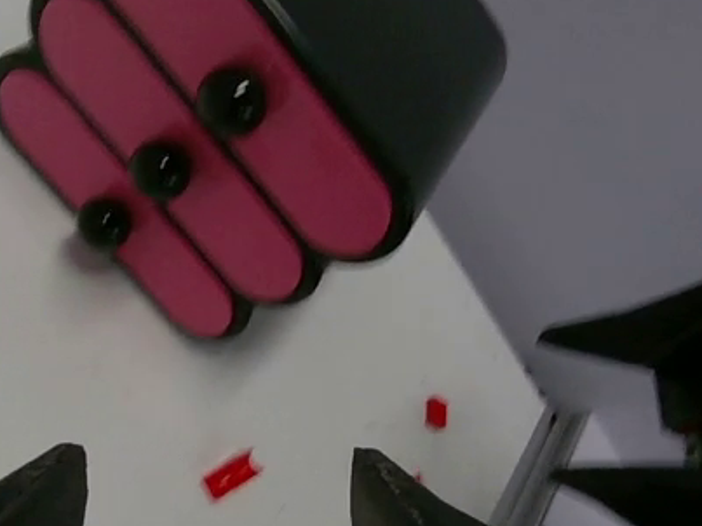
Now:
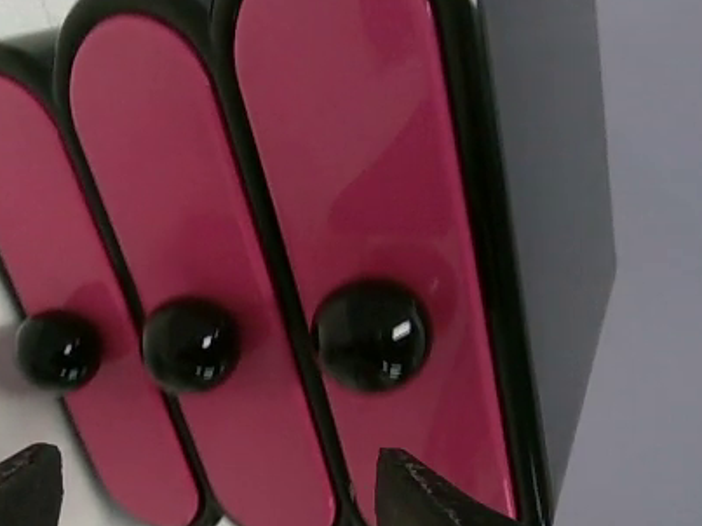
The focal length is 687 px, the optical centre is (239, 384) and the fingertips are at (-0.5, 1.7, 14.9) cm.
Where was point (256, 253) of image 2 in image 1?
[170, 97]
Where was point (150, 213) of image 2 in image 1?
[111, 104]
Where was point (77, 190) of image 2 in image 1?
[74, 115]
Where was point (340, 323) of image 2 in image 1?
[209, 99]
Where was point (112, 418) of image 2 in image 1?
[155, 261]
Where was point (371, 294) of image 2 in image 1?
[221, 77]
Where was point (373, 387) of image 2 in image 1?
[243, 127]
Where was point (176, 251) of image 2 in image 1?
[132, 119]
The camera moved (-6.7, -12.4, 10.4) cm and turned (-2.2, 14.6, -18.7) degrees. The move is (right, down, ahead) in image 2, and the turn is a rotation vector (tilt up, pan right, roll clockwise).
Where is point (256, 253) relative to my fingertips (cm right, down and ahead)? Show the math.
In image 1: (170, 97)
Lens distortion: small
With the camera's turn undone = (170, 97) rotated by (2.2, -14.6, 18.7) degrees = (94, 16)
Shift in y = 16 − 253 = -237 px
Pixels from centre = 16 − 384 = -368 px
Depth = (focal length × move down − pixels from centre × move ahead) ÷ shift = (687 × (-12.4) − (-368) × 10.4) ÷ (-237) = (-8518.8 − (-3827.2)) ÷ (-237) = -4691.6 ÷ (-237) = 19.8 cm
Right of the camera = (x − centre x) × depth ÷ focal length = (256 − 239) × 19.8 ÷ 687 = 0.5 cm
Down from the camera = (y − centre y) × depth ÷ focal length = (253 − 384) × 19.8 ÷ 687 = -3.8 cm
Offset = (right, down, depth) − fingertips = (0.5, -3.8, 19.8) − (-0.5, 1.7, 14.9) = (1.0, -5.5, 4.9) cm
Between the fingers? no
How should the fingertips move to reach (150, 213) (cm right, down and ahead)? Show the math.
In image 1: (111, 104)
Lens distortion: small
With the camera's turn undone = (111, 104) rotated by (2.2, -14.6, 18.7) degrees = (30, -5)
Shift in y = -5 − 213 = -218 px
Pixels from centre = -5 − 384 = -389 px
Depth = (focal length × move down − pixels from centre × move ahead) ÷ shift = (687 × (-12.4) − (-389) × 10.4) ÷ (-218) = (-8518.8 − (-4045.6)) ÷ (-218) = -4473.2 ÷ (-218) = 20.5 cm
Right of the camera = (x − centre x) × depth ÷ focal length = (150 − 239) × 20.5 ÷ 687 = -2.7 cm
Down from the camera = (y − centre y) × depth ÷ focal length = (213 − 384) × 20.5 ÷ 687 = -5.1 cm
Offset = (right, down, depth) − fingertips = (-2.7, -5.1, 20.5) − (-0.5, 1.7, 14.9) = (-2.2, -6.8, 5.6) cm
Between the fingers? no
